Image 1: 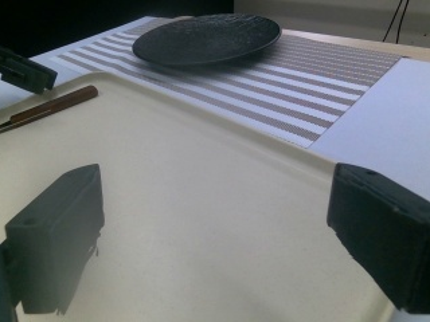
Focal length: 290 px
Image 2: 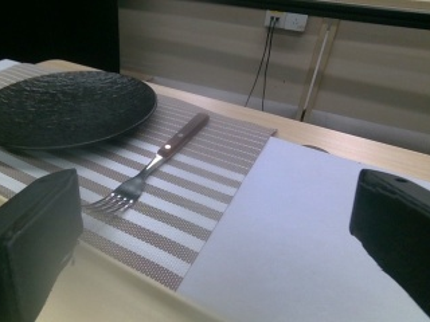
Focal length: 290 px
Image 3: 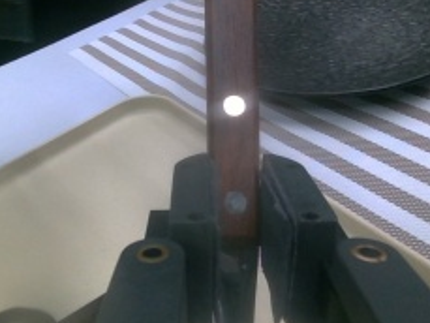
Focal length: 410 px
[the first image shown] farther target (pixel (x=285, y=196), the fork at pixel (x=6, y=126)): the fork at pixel (x=6, y=126)
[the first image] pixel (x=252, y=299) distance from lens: 0.145 m
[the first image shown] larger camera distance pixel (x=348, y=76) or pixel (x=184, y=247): pixel (x=348, y=76)
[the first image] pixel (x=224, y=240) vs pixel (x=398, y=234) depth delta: 0.099 m
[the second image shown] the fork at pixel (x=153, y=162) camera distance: 0.285 m
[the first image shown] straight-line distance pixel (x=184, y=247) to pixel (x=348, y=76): 0.263 m
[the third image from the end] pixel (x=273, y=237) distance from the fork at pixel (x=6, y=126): 0.292 m
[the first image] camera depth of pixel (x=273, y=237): 0.171 m
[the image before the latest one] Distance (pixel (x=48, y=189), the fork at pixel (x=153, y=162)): 0.213 m
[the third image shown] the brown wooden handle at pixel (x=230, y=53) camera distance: 0.100 m
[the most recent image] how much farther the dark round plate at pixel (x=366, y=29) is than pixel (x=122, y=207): 0.097 m
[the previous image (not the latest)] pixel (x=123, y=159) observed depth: 0.288 m
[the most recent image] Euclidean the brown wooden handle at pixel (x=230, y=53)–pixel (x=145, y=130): 0.202 m
